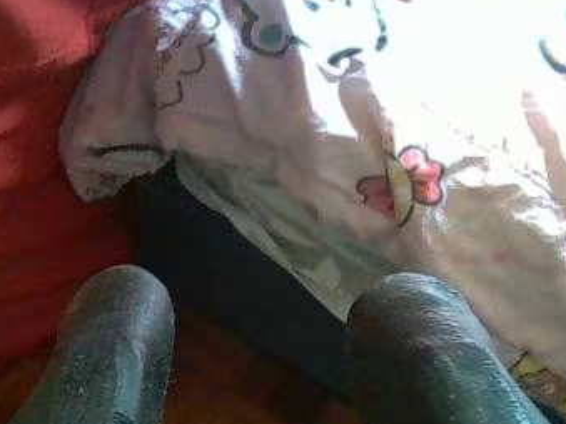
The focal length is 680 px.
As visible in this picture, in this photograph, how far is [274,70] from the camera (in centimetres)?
68.2

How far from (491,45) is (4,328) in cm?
65.4

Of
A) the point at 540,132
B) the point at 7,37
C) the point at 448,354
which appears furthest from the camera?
the point at 540,132

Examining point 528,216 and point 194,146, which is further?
point 194,146

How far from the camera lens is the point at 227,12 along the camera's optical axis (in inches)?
28.78

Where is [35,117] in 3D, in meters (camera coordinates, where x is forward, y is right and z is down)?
(0.728, -0.272, -0.104)

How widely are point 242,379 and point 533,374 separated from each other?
39.0 cm

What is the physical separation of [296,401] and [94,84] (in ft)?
1.581

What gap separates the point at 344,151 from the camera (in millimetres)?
647

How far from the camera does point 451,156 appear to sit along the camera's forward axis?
62.0 cm

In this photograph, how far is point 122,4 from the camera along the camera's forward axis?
0.746 meters

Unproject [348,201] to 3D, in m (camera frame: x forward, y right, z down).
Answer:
(0.653, 0.059, -0.009)

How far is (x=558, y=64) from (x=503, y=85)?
0.308ft

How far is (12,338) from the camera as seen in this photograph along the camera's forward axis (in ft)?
2.756

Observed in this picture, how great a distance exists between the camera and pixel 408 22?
710 mm

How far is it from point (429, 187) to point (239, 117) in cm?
20.2

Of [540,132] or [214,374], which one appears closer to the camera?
[540,132]

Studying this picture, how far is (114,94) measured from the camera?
774 millimetres

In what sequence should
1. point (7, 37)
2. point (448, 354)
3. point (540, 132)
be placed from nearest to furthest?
point (448, 354) → point (7, 37) → point (540, 132)

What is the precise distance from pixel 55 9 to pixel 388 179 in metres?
0.337

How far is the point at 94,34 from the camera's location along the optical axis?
28.83 inches

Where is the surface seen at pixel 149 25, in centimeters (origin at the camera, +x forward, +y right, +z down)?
(75.9, -15.0, -20.6)

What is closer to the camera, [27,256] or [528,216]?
[528,216]
